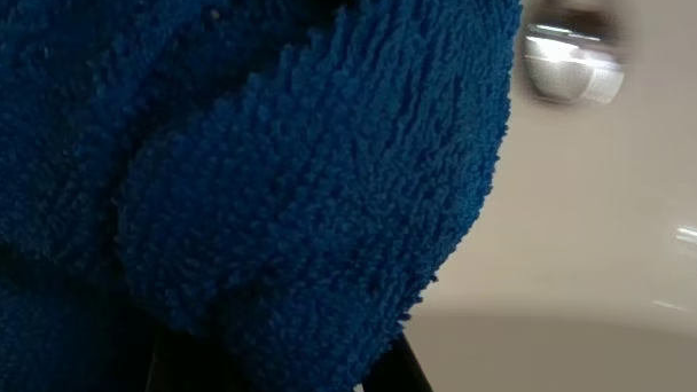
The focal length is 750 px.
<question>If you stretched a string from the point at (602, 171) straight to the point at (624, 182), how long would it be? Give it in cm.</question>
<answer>2.0 cm</answer>
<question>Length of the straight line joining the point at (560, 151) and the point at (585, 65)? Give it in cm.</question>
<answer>5.3 cm</answer>
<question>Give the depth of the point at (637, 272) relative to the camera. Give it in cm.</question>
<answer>53.4 cm</answer>
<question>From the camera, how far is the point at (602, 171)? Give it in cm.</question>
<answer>51.9 cm</answer>
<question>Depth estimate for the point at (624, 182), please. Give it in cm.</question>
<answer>52.8 cm</answer>
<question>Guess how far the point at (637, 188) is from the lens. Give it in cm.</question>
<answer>53.3 cm</answer>
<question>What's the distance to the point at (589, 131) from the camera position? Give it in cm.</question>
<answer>51.2 cm</answer>
